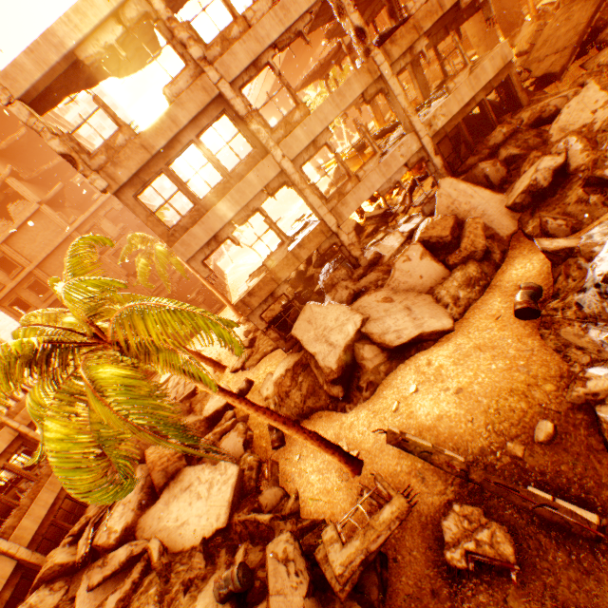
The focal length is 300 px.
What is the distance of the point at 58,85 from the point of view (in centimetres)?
948

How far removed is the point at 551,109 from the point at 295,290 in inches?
516

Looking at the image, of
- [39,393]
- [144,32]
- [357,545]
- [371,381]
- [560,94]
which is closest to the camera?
[357,545]

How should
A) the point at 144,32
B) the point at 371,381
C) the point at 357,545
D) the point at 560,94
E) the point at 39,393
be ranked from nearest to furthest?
the point at 357,545 < the point at 39,393 < the point at 371,381 < the point at 144,32 < the point at 560,94

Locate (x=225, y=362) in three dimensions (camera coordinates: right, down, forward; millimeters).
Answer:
(-5160, 3847, 20016)

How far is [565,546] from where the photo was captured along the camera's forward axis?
4746 millimetres

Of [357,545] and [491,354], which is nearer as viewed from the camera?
[357,545]

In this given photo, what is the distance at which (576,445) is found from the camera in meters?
5.52

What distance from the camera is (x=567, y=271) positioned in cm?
721

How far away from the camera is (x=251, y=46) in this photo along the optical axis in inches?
385

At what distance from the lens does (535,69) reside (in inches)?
548

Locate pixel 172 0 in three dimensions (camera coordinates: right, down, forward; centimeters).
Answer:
(-451, -1041, 1043)

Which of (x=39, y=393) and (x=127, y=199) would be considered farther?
(x=127, y=199)

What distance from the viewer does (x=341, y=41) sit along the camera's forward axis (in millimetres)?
19750

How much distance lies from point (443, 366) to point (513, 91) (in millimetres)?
12735

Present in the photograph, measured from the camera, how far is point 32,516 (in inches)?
500

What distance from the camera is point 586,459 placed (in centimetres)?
532

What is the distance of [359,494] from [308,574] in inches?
79.7

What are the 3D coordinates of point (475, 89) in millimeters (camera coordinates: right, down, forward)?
(6866, -8577, 12172)

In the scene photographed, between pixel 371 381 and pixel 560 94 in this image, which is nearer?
pixel 371 381

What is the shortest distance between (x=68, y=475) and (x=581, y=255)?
1146cm

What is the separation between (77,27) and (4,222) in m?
27.9

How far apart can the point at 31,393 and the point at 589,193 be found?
589 inches
